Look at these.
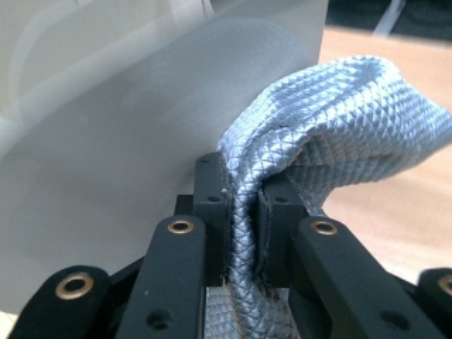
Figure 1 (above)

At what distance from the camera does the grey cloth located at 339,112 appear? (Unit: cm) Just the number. 8.9
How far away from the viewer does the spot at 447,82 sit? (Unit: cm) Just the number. 29.4
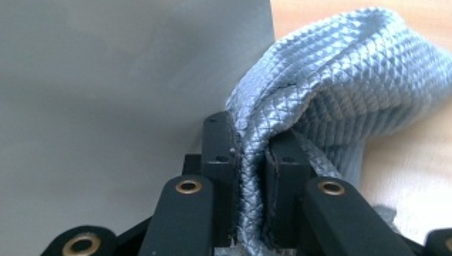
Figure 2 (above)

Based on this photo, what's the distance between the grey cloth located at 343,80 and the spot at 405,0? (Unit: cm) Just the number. 12.8
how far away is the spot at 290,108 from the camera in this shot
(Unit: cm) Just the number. 8.7
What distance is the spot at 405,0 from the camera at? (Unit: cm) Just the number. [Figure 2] 17.7
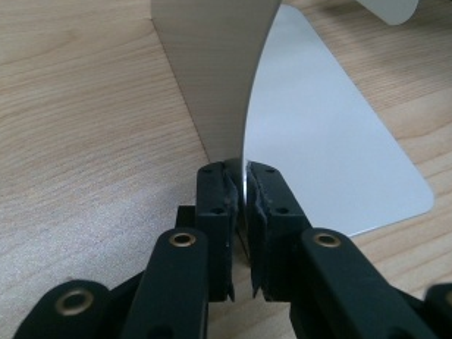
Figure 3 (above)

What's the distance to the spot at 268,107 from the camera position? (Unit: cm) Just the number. 14.4
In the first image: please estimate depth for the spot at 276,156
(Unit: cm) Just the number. 8.9
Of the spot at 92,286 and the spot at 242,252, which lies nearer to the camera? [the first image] spot at 92,286
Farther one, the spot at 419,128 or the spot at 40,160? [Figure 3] spot at 419,128
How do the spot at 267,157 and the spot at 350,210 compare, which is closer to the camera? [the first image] spot at 267,157
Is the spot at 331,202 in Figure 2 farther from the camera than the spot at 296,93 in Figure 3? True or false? false
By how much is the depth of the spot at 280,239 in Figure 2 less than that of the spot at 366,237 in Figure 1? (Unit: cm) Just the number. 12.9
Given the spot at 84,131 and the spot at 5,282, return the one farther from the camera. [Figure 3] spot at 84,131
